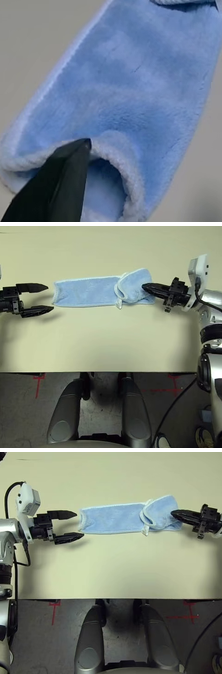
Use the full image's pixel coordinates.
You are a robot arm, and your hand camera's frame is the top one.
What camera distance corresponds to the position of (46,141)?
0.507ft

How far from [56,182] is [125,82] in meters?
0.09

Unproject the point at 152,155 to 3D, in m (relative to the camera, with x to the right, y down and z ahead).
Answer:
(0.020, 0.022, 0.149)

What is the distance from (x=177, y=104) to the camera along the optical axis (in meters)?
0.16

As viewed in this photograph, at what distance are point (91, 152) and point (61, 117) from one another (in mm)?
37

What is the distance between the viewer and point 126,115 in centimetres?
15.6

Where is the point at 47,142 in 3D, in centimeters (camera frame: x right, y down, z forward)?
(-3.0, 1.6, 15.4)

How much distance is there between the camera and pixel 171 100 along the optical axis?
0.16 metres

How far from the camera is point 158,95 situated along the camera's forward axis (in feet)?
0.54

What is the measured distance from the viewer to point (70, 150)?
10.7 centimetres

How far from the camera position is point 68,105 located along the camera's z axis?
6.55 inches

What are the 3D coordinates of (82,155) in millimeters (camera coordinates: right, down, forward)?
(-10, 16, 113)

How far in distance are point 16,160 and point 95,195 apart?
40 mm

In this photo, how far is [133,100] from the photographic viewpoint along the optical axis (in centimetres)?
16.1

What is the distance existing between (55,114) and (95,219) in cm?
5.7

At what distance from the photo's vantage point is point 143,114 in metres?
0.16
